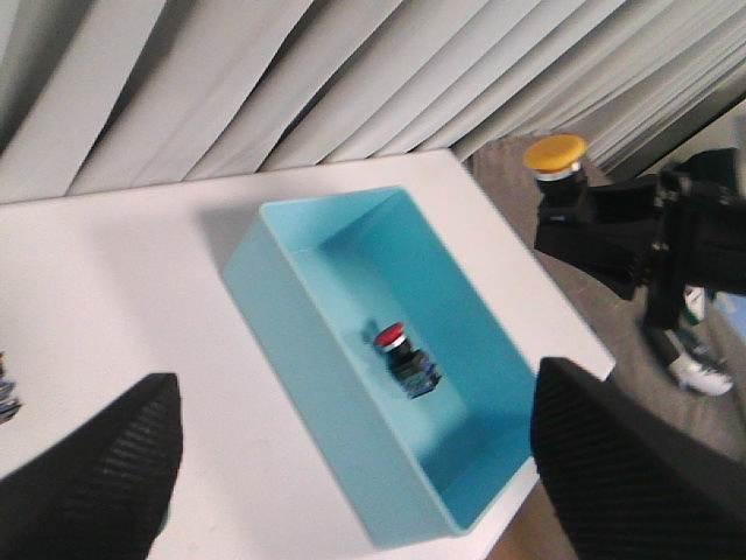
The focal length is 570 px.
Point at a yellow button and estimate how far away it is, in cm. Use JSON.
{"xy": [553, 154], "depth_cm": 37.2}
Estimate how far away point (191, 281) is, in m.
0.539
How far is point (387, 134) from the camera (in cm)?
78.3
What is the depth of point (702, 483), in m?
0.073
